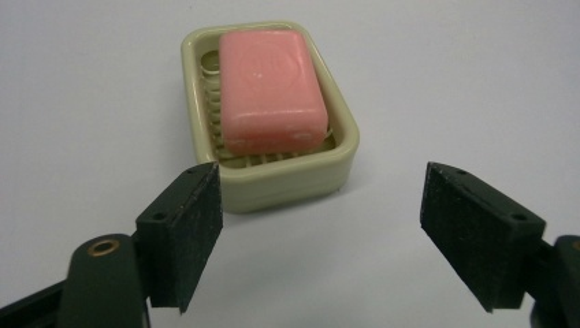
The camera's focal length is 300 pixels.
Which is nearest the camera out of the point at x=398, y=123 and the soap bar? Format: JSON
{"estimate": "soap bar"}
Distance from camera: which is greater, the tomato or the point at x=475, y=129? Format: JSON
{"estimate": null}
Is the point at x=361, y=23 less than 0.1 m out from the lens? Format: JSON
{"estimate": false}
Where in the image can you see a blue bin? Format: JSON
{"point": null}
